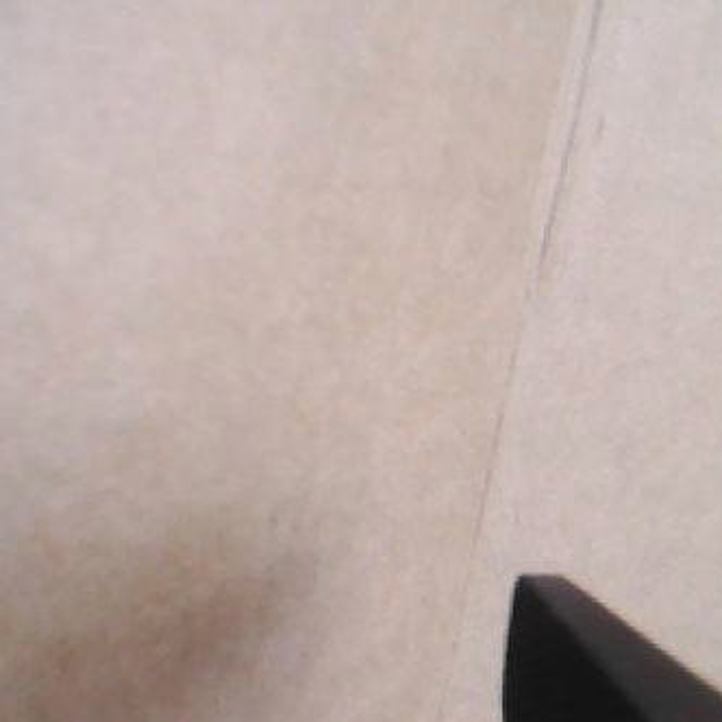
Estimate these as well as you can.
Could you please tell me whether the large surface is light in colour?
Yes, it is light.
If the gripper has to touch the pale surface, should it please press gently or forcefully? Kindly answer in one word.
Gently
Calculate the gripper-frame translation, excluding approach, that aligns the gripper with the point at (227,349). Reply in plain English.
The offset is 0.0 cm to the left and 3.3 cm up.
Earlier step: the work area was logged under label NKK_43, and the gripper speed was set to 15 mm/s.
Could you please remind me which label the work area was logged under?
The work area was logged under label NKK_43.
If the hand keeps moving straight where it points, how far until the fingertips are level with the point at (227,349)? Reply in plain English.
Approximately 1.2 cm.
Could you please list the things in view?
Pale surface, thin seam line, black gripper tip
